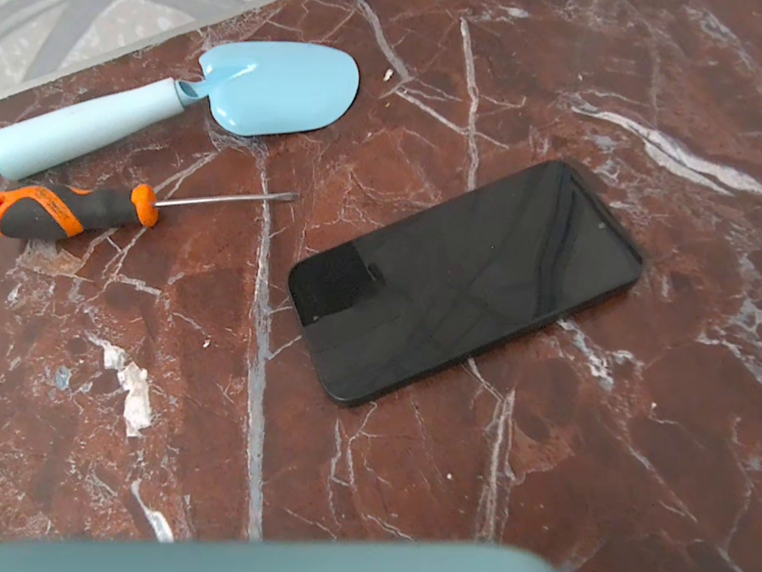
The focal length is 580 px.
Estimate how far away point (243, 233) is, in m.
0.286
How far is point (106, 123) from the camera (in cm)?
30.6
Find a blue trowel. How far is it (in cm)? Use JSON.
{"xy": [282, 85], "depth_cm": 31.6}
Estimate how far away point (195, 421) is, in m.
0.241
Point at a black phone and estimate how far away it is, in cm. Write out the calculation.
Position in the image: (465, 277)
Edge pixels: (306, 343), (610, 213)
Size in the image = √((610 − 306)² + (343 − 213)²) = 331 px
Actual size ≈ 14.7 cm
Depth = focal length × actual size ÷ size in the image = 580 × 14.7 ÷ 331 = 25.8 cm
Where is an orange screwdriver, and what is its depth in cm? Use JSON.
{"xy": [67, 210], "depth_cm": 27.9}
